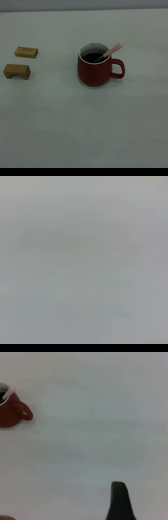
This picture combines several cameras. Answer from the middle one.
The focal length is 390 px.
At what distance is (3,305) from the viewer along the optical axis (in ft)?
1.490

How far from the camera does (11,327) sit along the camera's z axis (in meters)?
0.446

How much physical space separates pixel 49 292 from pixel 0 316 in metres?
0.065

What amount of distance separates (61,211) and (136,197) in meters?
0.098

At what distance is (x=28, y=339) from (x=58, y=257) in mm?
107

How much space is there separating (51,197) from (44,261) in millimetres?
86

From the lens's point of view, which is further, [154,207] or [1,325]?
[154,207]

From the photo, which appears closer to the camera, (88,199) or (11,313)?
(11,313)

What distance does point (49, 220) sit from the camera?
1.628 feet

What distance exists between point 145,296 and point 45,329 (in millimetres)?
126

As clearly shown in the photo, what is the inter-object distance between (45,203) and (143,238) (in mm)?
132

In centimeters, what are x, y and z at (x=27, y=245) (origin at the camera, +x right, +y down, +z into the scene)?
(-7.1, -1.8, 48.2)

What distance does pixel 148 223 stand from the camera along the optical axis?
505mm

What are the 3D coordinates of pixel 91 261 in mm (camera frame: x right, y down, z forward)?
(9, 2, 481)

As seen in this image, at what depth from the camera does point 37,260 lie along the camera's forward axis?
0.477 m

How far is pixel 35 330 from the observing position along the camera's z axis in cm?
44.7

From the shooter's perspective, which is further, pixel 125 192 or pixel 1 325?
pixel 125 192

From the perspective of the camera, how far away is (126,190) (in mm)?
518

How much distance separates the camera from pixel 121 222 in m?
0.503

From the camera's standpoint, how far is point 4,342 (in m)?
0.439

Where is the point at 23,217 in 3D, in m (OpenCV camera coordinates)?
(-0.076, -0.054, 0.495)
